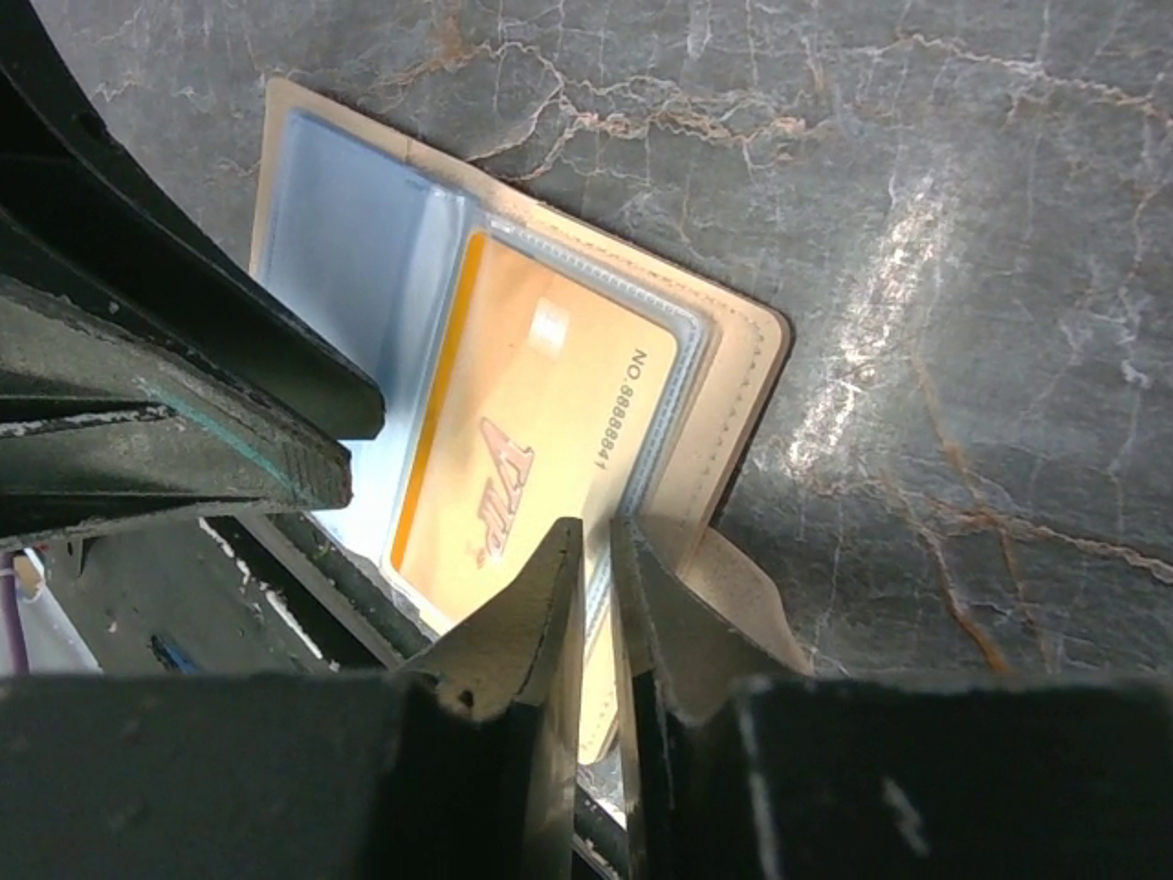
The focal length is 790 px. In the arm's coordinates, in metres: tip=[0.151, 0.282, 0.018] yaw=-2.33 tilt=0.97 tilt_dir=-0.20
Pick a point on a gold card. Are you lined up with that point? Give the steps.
Gold card: pixel (558, 362)
Where the gripper would land if lowered straight down: (629, 524)
Offset right in the image ~ -0.013 m
Offset up in the image ~ 0.032 m
Image right, in the arm's axes = (cos(yaw), sin(yaw)) = (cos(-2.33), sin(-2.33)) = (-0.688, -0.725)
Image up, in the arm's axes = (-sin(yaw), cos(yaw)) = (0.725, -0.688)
Move = offset right * image right + offset up * image up = -0.013 * (-0.688, -0.725) + 0.032 * (0.725, -0.688) = (0.032, -0.013) m
New position = tip + move = (0.151, 0.282) + (0.032, -0.013) = (0.183, 0.269) m
Length of the move = sqrt(0.032**2 + (-0.013)**2) = 0.035 m
Lined up (within 0.02 m)? 0.035 >= 0.02, so no
